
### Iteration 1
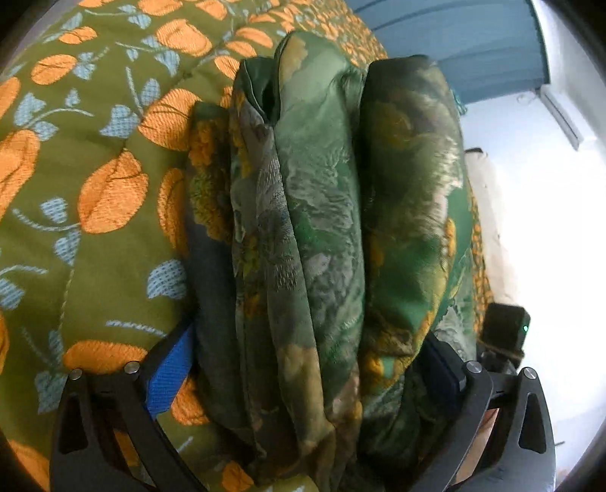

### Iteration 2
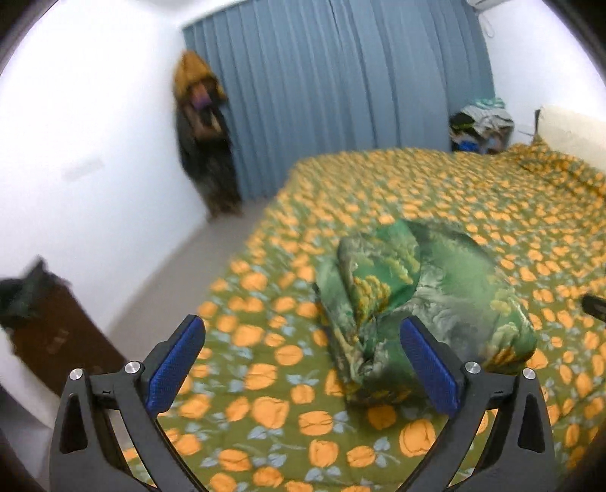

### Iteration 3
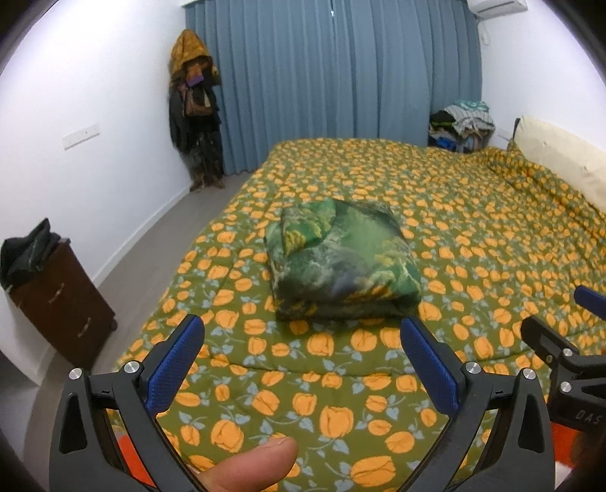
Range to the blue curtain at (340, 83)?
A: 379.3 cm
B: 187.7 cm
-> B
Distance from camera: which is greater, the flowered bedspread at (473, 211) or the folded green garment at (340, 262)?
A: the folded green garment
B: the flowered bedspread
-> B
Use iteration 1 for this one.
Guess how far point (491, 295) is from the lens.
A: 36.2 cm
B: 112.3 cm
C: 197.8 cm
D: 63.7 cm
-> B
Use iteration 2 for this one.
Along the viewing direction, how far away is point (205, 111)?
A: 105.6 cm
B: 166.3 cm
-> B
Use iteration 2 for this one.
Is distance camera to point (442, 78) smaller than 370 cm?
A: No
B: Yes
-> B
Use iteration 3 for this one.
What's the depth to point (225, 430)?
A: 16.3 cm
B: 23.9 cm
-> B
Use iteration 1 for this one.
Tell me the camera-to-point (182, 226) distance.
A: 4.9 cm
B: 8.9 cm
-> B
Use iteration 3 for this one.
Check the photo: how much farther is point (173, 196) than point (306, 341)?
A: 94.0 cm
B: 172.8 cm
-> B
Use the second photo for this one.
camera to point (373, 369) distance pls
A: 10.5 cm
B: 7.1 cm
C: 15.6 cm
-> C
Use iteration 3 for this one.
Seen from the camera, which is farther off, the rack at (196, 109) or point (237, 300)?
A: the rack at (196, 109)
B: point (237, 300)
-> A
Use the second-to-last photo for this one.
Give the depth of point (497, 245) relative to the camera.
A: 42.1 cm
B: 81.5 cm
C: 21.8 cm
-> A
